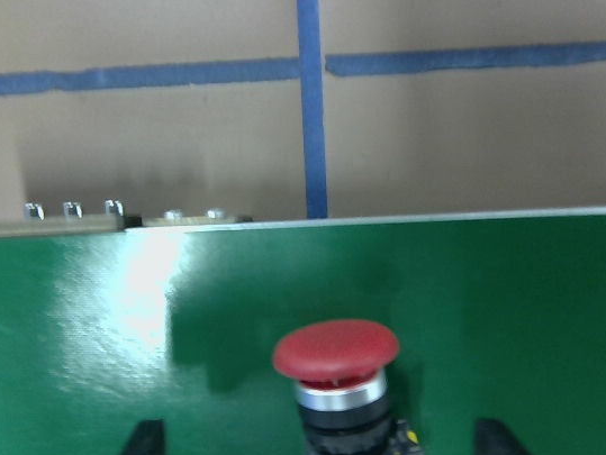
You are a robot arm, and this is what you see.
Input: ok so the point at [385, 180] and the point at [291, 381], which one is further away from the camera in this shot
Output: the point at [385, 180]
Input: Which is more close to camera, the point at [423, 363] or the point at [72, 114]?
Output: the point at [423, 363]
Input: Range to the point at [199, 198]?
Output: 9.8 inches
